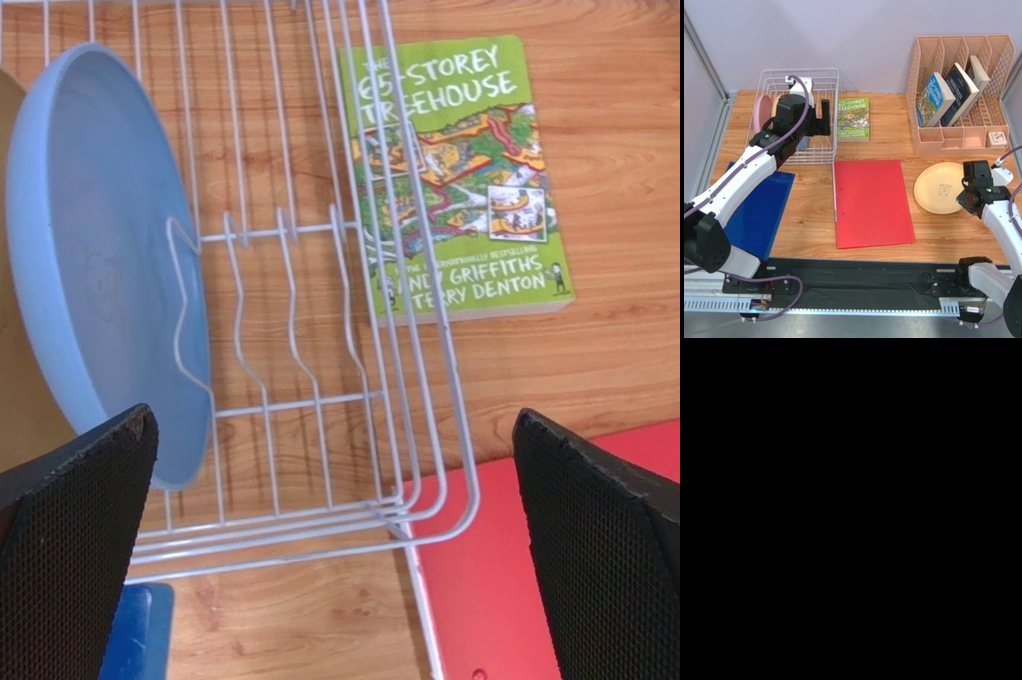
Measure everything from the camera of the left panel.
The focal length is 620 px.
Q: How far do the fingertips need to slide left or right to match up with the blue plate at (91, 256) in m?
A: Measured left/right from the fingertips, the blue plate at (91, 256) sits 0.109 m left.
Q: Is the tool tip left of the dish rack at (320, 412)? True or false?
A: false
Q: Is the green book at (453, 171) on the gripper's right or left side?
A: Relative to the gripper, the green book at (453, 171) is on the right.
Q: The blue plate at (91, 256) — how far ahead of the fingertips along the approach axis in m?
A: The forward offset of the blue plate at (91, 256) from the gripper's fingertips along the tool axis is 0.123 m.
